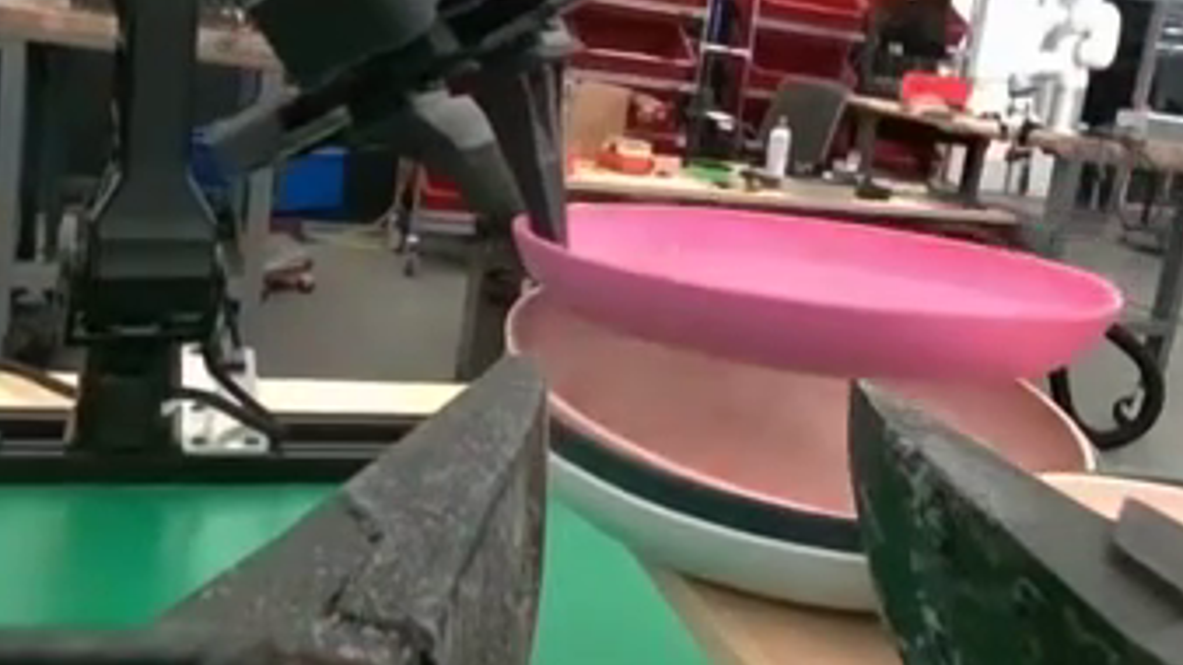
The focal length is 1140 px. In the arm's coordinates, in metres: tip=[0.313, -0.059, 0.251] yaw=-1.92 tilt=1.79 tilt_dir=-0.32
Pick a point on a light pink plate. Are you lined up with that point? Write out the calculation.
Light pink plate: pixel (922, 281)
Spot straight below the gripper: below the image
Offset right in the image ≈ 0.121 m
Offset up in the image ≈ 0.304 m
Image right, in the arm's axes = (cos(yaw), sin(yaw)) = (cos(-1.92), sin(-1.92)) = (-0.342, -0.940)
Image up, in the arm's axes = (-sin(yaw), cos(yaw)) = (0.940, -0.342)
Move = offset right · image right + offset up · image up = 0.121 · (-0.342, -0.940) + 0.304 · (0.940, -0.342) = (0.244, -0.218) m
New position = tip + move = (0.313, -0.059) + (0.244, -0.218) = (0.557, -0.277) m
Length of the move = √(0.244² + (-0.218)²) = 0.327 m
Lined up (within 0.02 m)? 0.327 ≥ 0.02, so no
